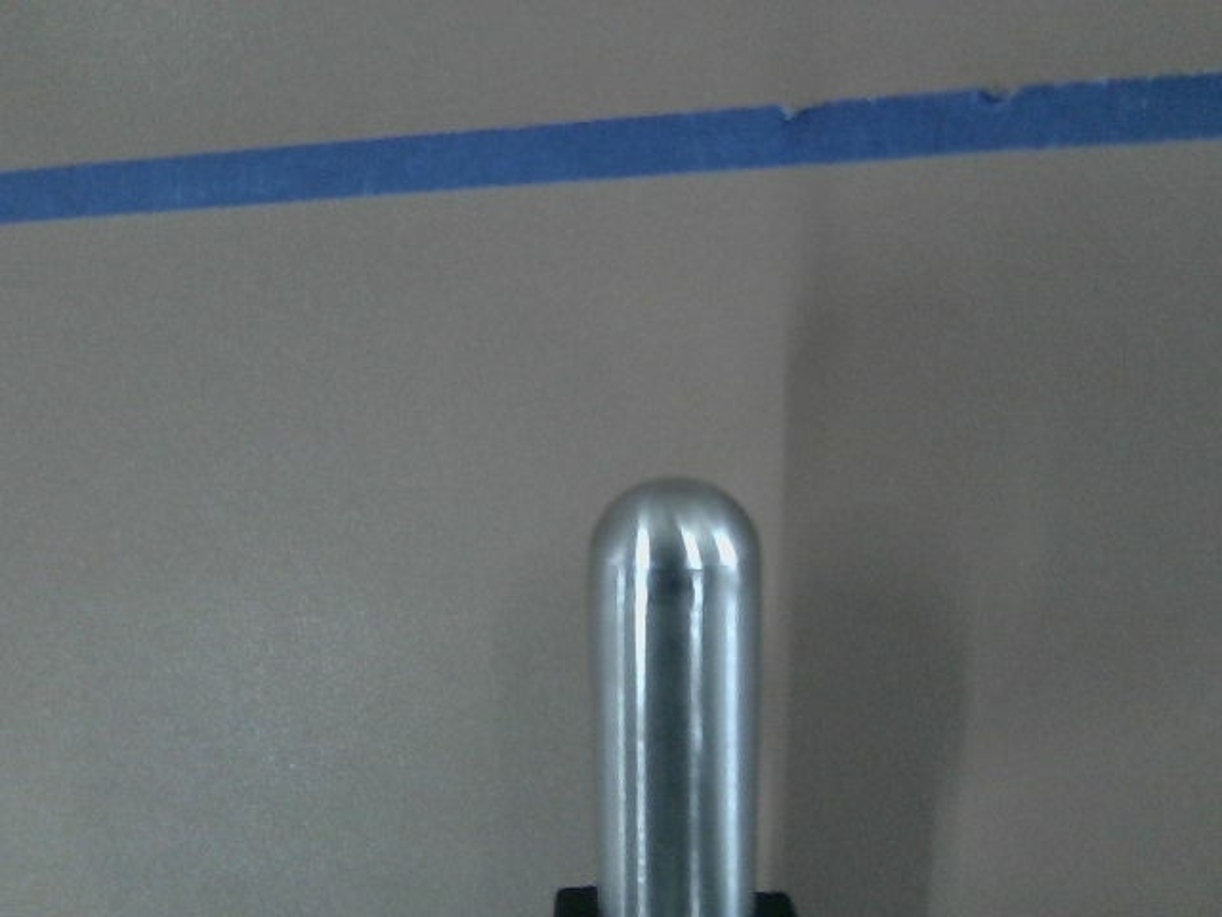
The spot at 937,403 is 0 cm above the work surface.
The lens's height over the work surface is 16 cm.
